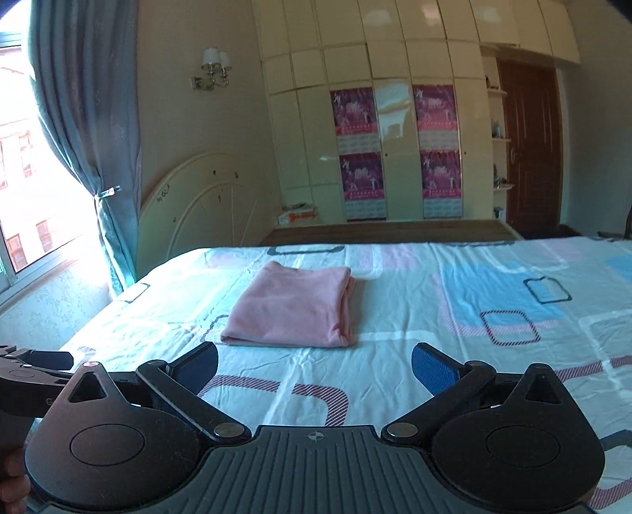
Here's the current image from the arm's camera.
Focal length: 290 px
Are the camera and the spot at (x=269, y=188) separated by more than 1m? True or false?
true
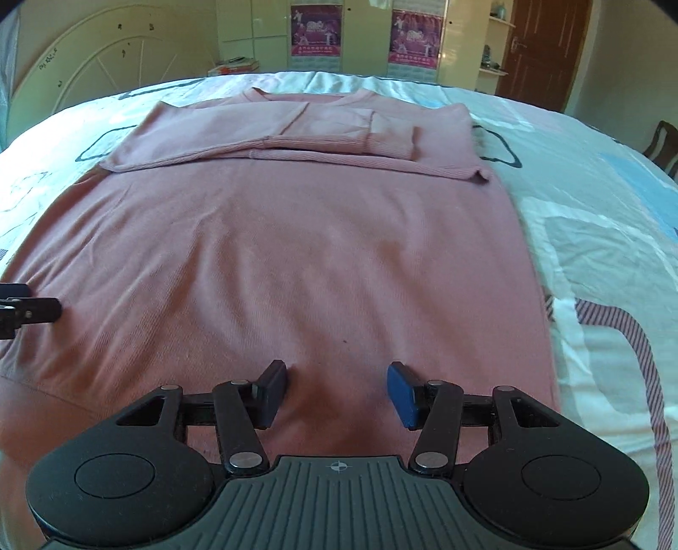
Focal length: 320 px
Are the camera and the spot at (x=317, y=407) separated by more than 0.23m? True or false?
false
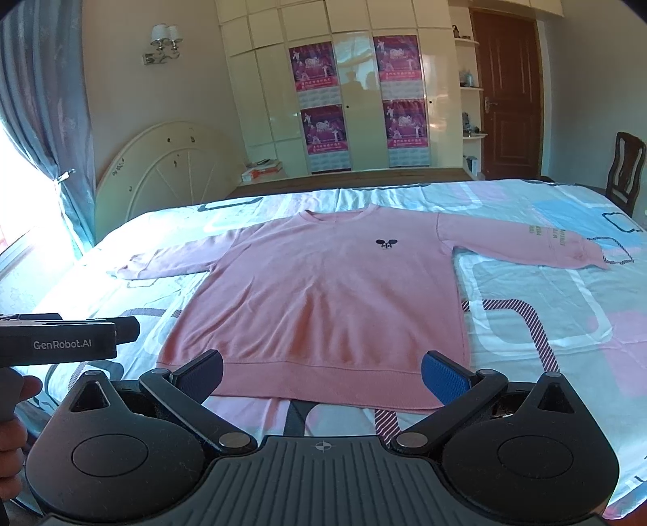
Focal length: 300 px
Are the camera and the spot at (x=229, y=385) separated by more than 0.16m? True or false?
true
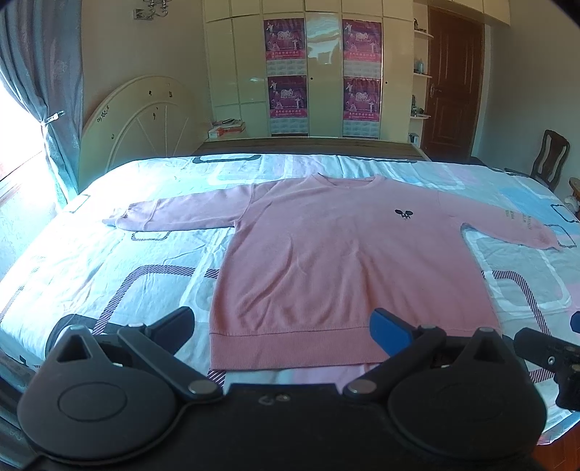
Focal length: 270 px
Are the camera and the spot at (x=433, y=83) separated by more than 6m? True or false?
false
